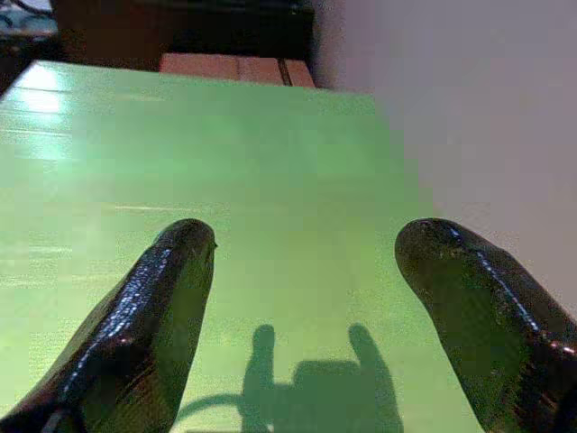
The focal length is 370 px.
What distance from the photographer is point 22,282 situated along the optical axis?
9.15 inches

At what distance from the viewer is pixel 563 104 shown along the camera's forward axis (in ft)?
0.722

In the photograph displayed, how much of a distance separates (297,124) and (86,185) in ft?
0.751

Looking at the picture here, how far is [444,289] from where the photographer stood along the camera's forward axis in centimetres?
8.3

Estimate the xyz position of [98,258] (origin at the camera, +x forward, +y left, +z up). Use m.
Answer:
(0.253, 0.133, -0.031)

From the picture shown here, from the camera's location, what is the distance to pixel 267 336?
0.233m

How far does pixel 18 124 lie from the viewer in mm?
348

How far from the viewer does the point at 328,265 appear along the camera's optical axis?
10.91 inches

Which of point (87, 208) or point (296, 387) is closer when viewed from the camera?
point (296, 387)

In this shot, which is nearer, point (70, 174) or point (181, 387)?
point (181, 387)

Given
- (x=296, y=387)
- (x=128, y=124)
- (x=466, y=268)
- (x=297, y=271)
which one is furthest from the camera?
(x=128, y=124)

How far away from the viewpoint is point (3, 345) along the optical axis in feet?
0.675

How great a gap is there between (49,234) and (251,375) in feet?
0.581

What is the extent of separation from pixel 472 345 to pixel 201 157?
31.3 cm

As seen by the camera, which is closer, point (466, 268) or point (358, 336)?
point (466, 268)

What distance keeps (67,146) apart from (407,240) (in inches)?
13.54

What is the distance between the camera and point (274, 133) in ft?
1.311

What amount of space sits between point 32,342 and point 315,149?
290mm

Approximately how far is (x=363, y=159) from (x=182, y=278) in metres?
0.339

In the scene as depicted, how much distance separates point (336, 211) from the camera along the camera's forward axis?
0.323 m

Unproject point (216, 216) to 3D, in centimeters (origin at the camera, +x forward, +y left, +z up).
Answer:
(29.8, 5.8, -0.1)

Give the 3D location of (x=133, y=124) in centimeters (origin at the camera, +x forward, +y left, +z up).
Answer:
(37.6, 16.1, 9.4)

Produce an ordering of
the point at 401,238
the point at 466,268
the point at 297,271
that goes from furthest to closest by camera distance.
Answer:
the point at 297,271 → the point at 401,238 → the point at 466,268
